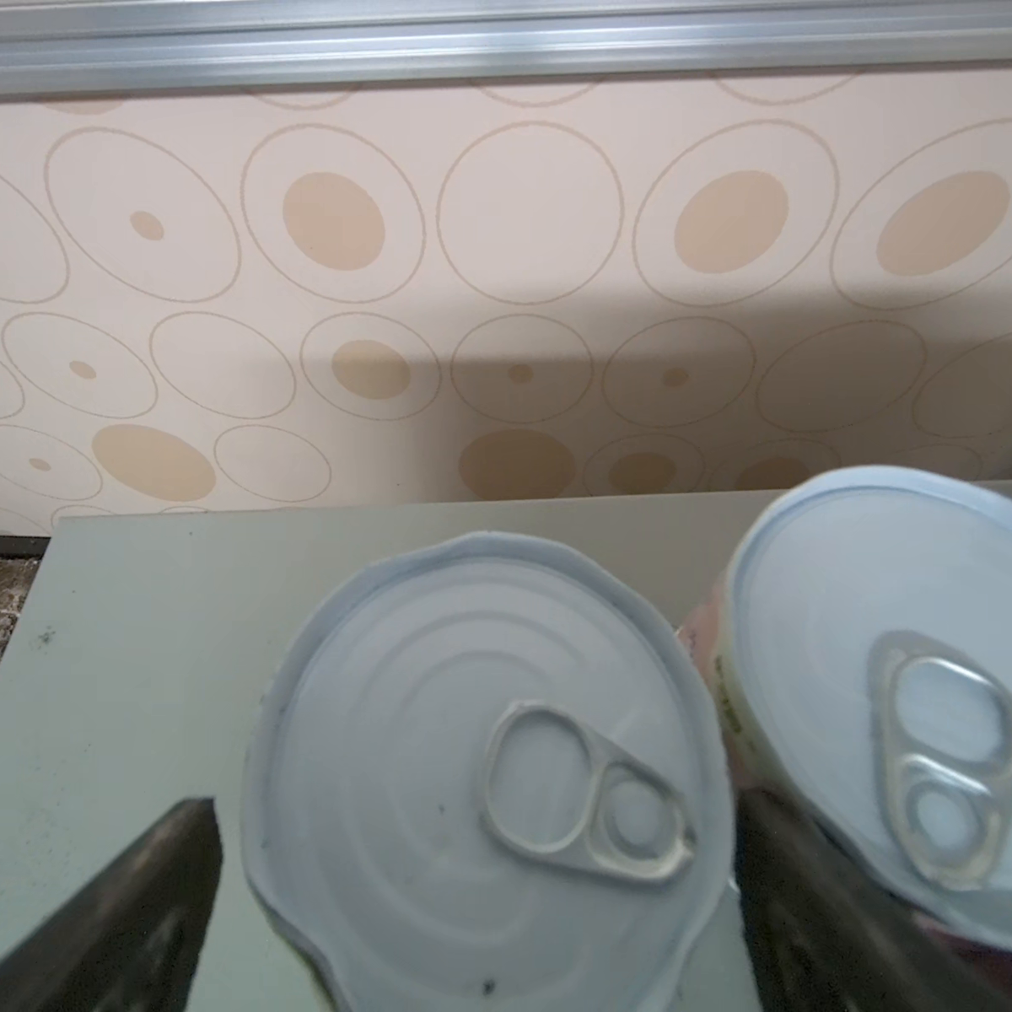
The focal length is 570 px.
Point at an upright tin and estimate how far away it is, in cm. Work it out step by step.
Location: (480, 770)
Endpoints: (242, 772), (728, 772)
Size in pixels = 728 - 242 = 486 px
Physical size ~ 7.5 cm
Depth = focal length * physical size / size in pixels = 570 * 7.5 / 486 = 8.8 cm
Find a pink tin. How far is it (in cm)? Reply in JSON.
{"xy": [944, 701], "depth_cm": 9.2}
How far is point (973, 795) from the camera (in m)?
0.085
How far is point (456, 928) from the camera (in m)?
0.078
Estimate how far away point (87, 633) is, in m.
0.167
